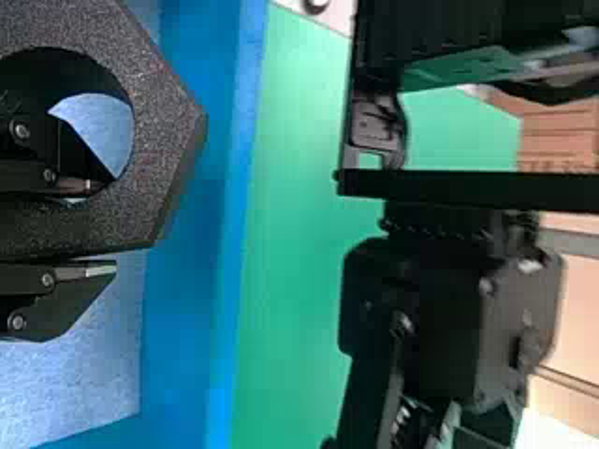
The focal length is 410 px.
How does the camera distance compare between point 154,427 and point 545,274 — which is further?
point 154,427

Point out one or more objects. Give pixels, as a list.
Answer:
- nut [161, 113]

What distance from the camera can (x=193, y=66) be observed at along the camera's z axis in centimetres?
25.8

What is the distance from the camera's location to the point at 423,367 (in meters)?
0.128

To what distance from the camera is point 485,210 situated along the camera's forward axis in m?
0.131

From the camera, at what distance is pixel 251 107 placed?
0.786 ft

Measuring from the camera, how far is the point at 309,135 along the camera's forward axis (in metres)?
0.423

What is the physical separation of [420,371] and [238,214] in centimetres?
14.8

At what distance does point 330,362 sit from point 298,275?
0.136 metres

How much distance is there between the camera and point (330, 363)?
504 millimetres

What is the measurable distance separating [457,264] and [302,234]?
31.3 cm

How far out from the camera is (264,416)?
437mm

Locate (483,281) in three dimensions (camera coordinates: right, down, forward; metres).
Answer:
(0.053, 0.017, 0.119)

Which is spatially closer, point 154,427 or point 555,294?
point 555,294

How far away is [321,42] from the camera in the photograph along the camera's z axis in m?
0.417

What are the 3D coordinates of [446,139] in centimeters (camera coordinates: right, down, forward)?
(22.2, -12.9, 62.4)

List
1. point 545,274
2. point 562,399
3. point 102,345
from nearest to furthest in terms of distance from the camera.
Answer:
point 545,274
point 102,345
point 562,399

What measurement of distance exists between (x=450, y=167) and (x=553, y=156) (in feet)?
5.473
